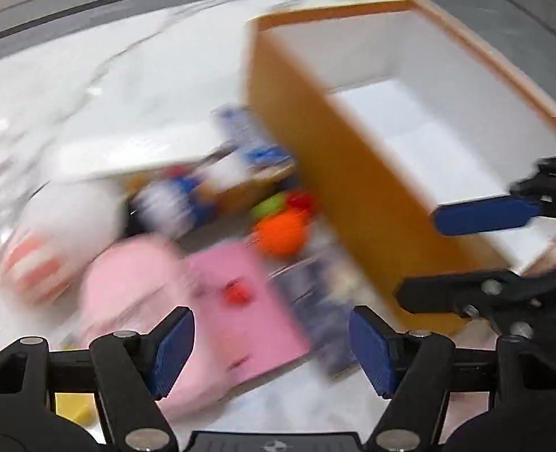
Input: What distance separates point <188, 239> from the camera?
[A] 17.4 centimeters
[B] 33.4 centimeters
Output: B
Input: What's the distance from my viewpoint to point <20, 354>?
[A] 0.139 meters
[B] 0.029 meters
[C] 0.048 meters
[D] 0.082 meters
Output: D
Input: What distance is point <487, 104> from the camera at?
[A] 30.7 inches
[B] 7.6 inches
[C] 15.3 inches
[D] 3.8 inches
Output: C
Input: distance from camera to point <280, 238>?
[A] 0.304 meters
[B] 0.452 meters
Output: A
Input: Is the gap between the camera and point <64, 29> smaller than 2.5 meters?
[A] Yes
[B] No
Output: A
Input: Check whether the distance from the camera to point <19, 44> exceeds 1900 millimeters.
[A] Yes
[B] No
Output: B
